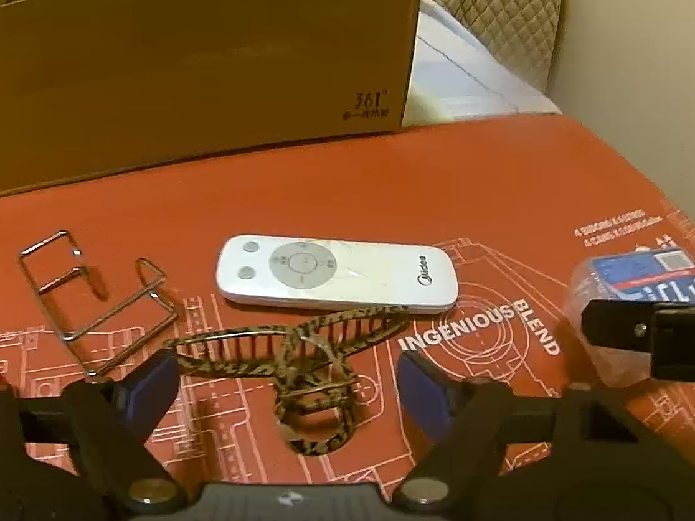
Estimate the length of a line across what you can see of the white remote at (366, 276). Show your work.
Real size ≈ 11.6 cm
Endpoints: (216, 267), (457, 282)
Size in pixels = √((457 - 216)² + (282 - 267)²) = 241 px
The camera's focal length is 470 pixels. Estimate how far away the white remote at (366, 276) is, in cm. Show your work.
Depth = focal length · real size / size in pixels = 470 · 11.6 / 241 = 22.6 cm
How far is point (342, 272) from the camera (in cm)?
21.6
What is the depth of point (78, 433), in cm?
7.6
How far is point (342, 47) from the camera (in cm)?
28.1
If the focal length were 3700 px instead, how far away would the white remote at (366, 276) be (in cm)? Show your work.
Depth = focal length · real size / size in pixels = 3700 · 11.6 / 241 = 178.1 cm
